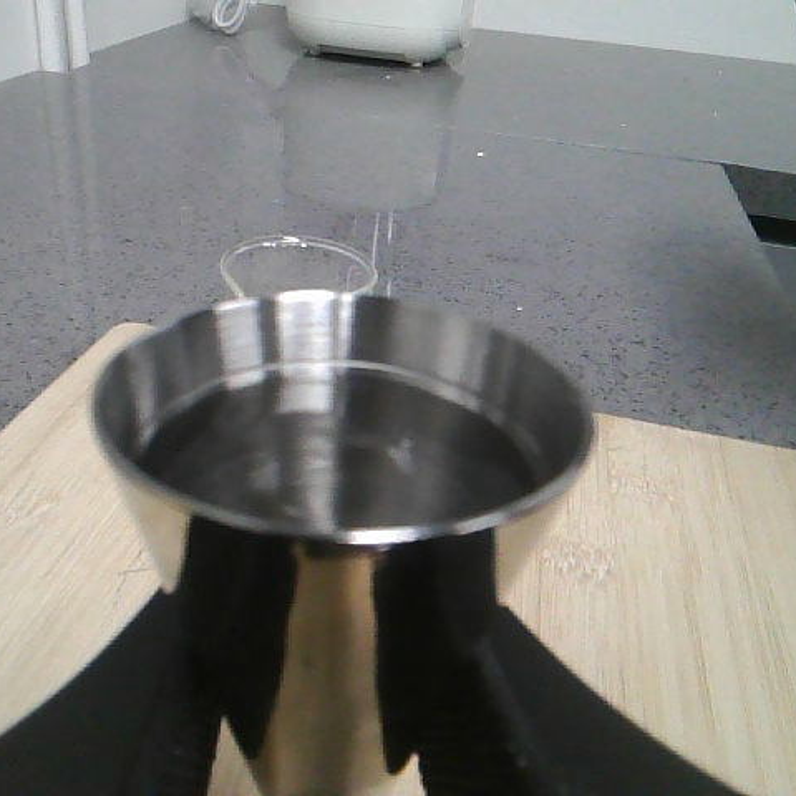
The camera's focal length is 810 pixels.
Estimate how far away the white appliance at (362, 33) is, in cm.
92.3
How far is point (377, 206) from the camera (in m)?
0.540
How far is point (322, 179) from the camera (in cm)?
57.8
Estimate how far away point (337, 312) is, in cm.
9.4
